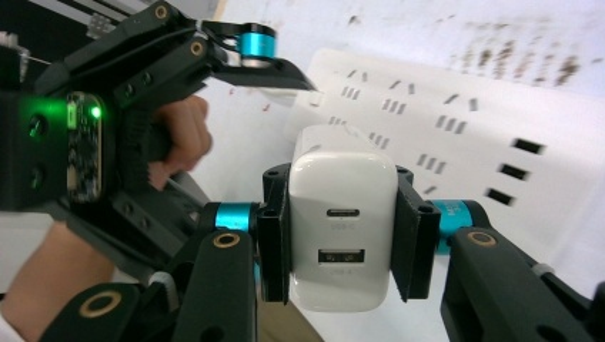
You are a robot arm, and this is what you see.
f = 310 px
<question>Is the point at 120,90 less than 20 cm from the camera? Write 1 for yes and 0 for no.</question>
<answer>1</answer>
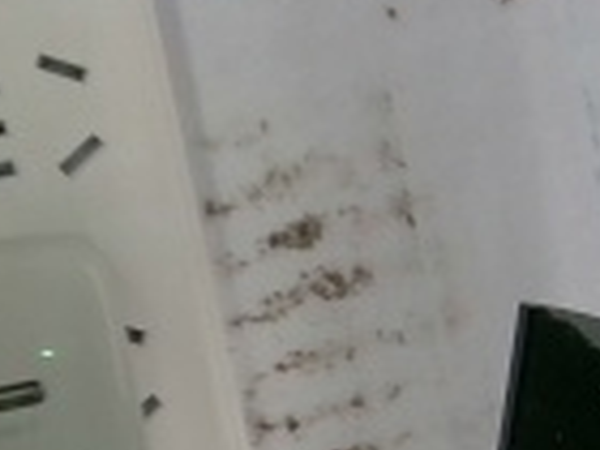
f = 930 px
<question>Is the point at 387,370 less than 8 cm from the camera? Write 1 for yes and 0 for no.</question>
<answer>0</answer>
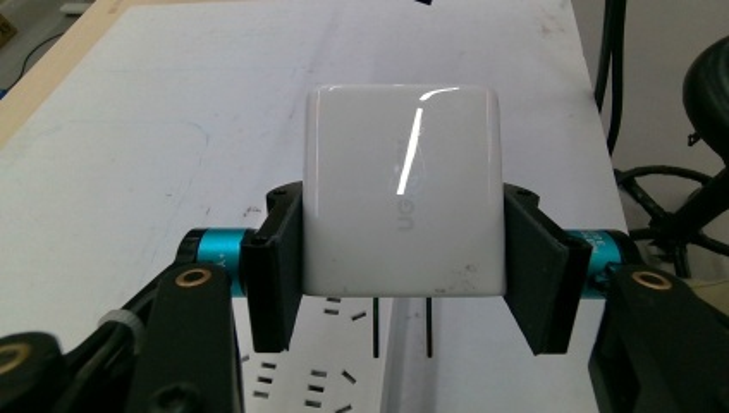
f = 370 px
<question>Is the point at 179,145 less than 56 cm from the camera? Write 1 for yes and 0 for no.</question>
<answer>1</answer>
